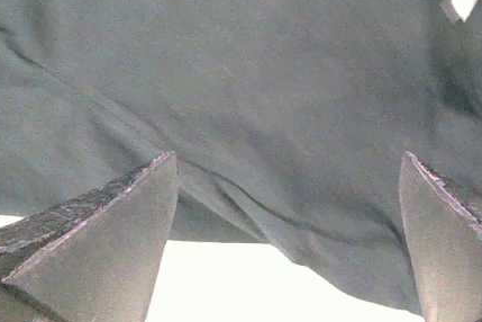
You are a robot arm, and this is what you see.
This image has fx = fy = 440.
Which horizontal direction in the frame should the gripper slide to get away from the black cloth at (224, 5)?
right

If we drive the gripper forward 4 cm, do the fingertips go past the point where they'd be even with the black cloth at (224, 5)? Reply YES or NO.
NO

